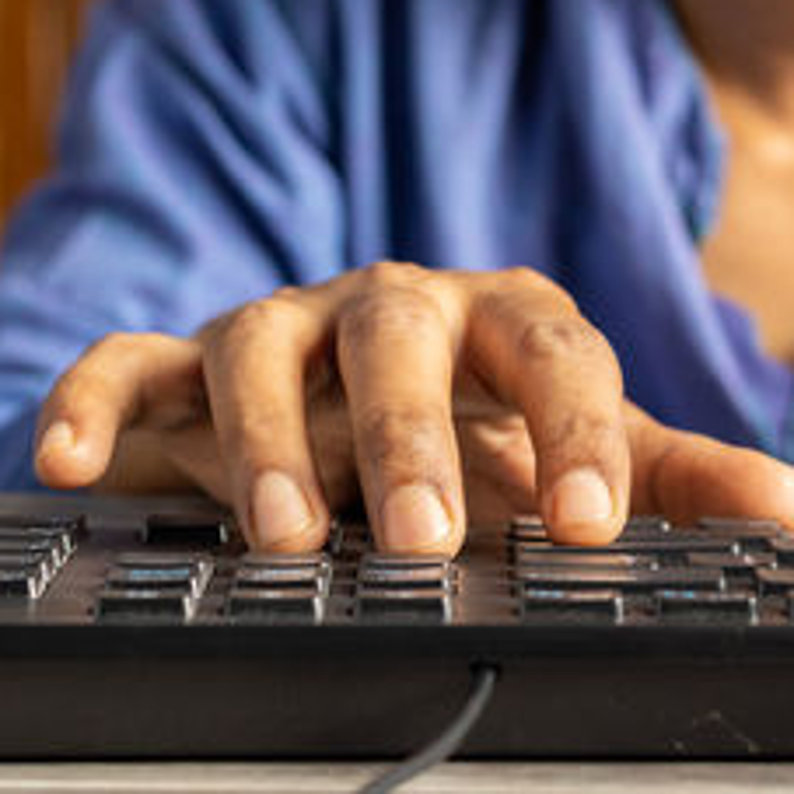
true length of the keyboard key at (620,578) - 4.0 cm
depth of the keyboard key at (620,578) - 59.8 cm
